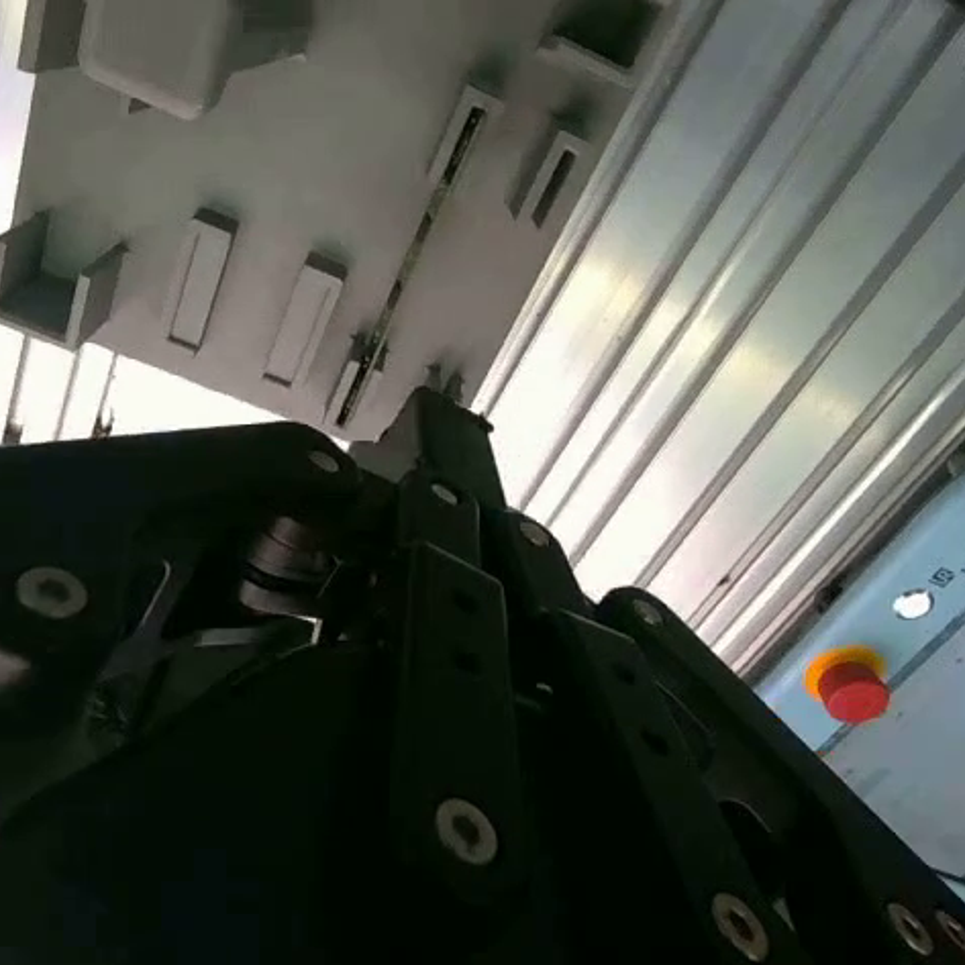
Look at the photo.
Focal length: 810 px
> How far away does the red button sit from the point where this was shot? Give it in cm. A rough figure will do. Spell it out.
thirty-eight centimetres
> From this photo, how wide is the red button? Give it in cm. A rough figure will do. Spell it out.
three centimetres
